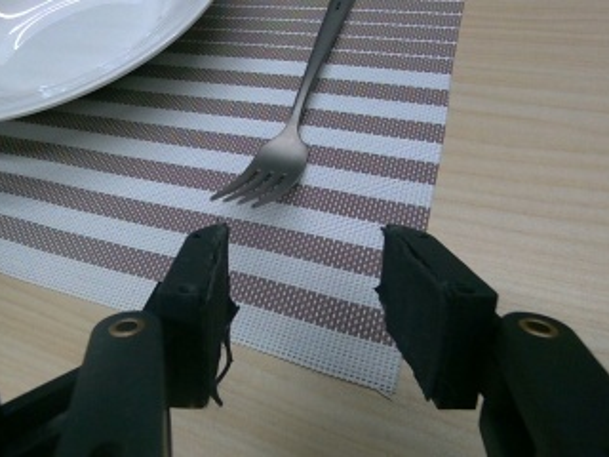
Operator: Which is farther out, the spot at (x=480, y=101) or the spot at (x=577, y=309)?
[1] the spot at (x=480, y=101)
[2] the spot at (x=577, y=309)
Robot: 1
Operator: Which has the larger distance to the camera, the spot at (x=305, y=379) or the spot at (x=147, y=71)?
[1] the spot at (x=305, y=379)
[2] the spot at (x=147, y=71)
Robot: 2
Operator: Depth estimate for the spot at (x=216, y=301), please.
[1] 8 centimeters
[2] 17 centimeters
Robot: 1
